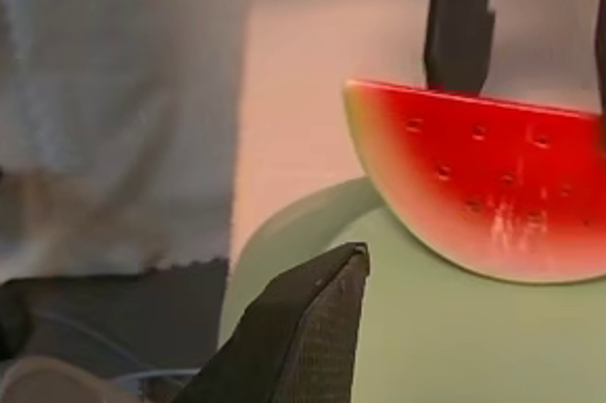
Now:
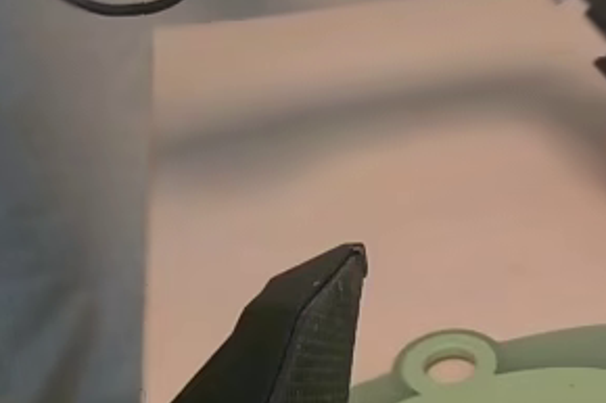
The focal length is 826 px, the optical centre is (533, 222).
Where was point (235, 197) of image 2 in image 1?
[323, 4]
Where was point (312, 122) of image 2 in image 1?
out of view
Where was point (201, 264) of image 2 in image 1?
[289, 57]
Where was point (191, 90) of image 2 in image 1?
out of view
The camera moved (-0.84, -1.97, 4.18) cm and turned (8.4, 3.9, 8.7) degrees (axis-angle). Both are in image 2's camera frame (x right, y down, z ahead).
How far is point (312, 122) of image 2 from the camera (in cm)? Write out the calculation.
In image 1: out of view, so can't triangulate
Depth by eye: about 48.2 cm
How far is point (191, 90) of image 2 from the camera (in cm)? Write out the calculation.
In image 1: out of view, so can't triangulate
Depth by eye: about 52.3 cm
